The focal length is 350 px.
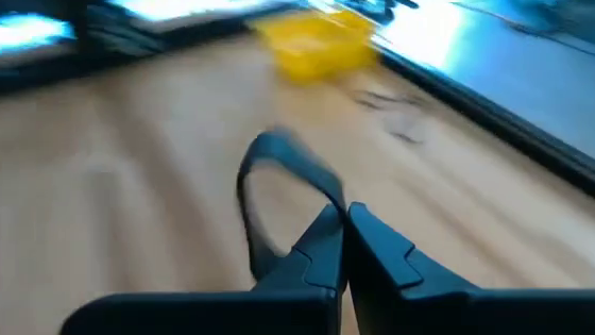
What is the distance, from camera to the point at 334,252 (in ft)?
0.23

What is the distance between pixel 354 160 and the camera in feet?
1.22

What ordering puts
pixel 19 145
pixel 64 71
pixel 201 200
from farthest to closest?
pixel 64 71 > pixel 19 145 > pixel 201 200

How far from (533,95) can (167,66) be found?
2111 millimetres

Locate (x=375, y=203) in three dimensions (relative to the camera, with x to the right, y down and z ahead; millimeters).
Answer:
(75, 34, 327)

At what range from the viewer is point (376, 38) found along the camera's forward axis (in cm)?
52.4

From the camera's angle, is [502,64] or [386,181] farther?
[502,64]

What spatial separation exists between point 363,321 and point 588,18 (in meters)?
3.53

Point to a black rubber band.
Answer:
[276,181]

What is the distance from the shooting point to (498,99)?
6.271 ft

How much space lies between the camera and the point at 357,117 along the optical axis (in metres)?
0.42

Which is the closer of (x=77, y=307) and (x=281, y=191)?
(x=77, y=307)

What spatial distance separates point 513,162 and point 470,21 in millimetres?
2884

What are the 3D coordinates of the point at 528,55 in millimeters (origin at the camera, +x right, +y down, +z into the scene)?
(1591, -767, 2258)

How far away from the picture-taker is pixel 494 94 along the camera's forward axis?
194.9 cm

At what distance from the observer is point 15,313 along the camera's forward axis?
27.0 cm

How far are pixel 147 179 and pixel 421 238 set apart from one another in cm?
27.8

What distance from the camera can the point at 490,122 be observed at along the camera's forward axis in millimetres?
388
